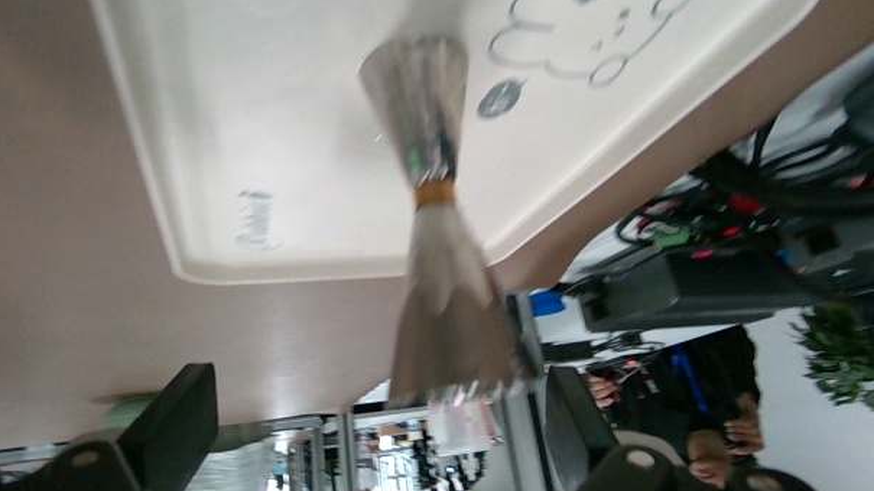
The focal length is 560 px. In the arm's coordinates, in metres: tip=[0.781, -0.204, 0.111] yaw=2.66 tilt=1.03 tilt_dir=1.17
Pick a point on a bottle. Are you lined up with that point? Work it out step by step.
Bottle: pixel (434, 226)
Spot straight below the gripper: (343, 87)
Gap right in the picture ≈ 0.023 m
Gap up in the picture ≈ 0.008 m (measured in the arm's xy plane; from this camera angle, the point appears below the landing spot)
Picture right, in the arm's axes = (cos(yaw), sin(yaw)) = (cos(2.66), sin(2.66)) = (-0.886, 0.463)
Picture up, in the arm's axes = (-sin(yaw), cos(yaw)) = (-0.463, -0.886)
Move = gap right × picture right + gap up × picture up = 0.023 × (-0.886, 0.463) + 0.008 × (-0.463, -0.886) = (-0.024, 0.004) m
Goal = tip + move = (0.781, -0.204) + (-0.024, 0.004) = (0.757, -0.200) m
Distance to move = √((-0.024)² + 0.004²) = 0.024 m
Lined up (within 0.02 m)? 0.024 ≥ 0.02, so no
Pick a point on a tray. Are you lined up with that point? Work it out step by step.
Tray: pixel (239, 22)
Spot straight below the gripper: (343, 87)
Gap right in the picture ≈ -0.028 m
Gap up in the picture ≈ 0.041 m
Picture right, in the arm's axes = (cos(yaw), sin(yaw)) = (cos(2.66), sin(2.66)) = (-0.886, 0.463)
Picture up, in the arm's axes = (-sin(yaw), cos(yaw)) = (-0.463, -0.886)
Move = gap right × picture right + gap up × picture up = -0.028 × (-0.886, 0.463) + 0.041 × (-0.463, -0.886) = (0.006, -0.049) m
Goal = tip + move = (0.781, -0.204) + (0.006, -0.049) = (0.787, -0.253) m
Distance to move = √(0.006² + (-0.049)²) = 0.049 m
Lined up (within 0.02 m)? 0.049 ≥ 0.02, so no
